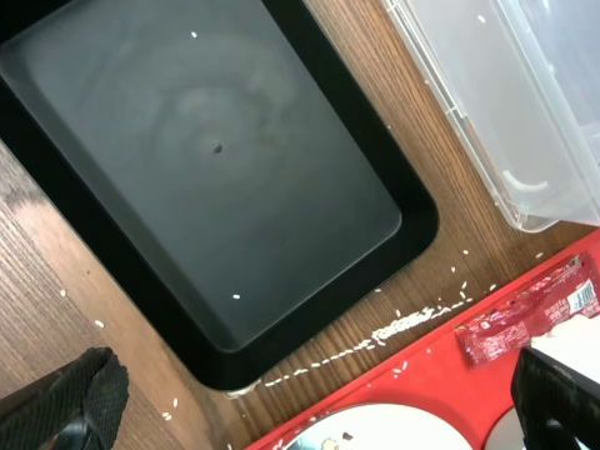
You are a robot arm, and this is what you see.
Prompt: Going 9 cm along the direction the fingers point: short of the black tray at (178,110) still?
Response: Yes

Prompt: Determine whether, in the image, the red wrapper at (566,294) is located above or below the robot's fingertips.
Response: Above

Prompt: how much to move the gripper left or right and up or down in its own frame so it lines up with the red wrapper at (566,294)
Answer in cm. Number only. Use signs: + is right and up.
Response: (+19.6, -11.7)

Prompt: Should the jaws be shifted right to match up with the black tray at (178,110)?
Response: No

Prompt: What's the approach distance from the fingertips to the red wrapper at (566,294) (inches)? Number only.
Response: 7.6

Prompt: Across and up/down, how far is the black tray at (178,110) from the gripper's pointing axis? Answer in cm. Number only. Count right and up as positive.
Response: (-9.6, +2.2)

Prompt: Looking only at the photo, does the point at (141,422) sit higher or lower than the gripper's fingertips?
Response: Lower

